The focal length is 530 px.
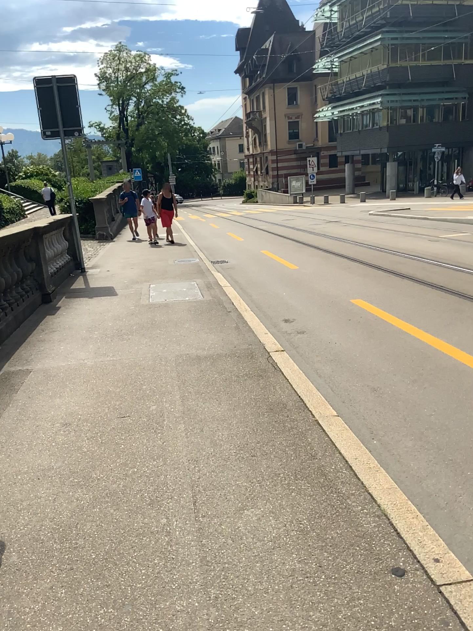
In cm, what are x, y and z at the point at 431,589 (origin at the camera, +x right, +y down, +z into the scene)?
(70, 99, 190)

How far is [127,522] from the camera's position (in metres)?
2.37

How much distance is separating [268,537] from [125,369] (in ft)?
8.03

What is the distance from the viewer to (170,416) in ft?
11.3

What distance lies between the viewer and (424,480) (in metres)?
2.74

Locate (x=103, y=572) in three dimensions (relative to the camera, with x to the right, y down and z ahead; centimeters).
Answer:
(-52, 101, 207)

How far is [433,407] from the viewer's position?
363cm

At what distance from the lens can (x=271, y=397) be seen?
3705mm

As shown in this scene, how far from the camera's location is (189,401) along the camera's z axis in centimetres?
368

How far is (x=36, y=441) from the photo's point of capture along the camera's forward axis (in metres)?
3.17

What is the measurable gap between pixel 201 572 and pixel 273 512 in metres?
0.47

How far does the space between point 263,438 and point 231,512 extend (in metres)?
0.73

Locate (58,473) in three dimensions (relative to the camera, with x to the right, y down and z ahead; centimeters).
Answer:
(-94, 84, 280)

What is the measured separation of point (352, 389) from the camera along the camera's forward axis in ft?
12.7

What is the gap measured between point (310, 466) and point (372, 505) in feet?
1.42

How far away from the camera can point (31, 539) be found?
7.46ft

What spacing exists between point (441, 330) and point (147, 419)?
9.58 feet

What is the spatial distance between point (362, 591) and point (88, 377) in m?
2.89
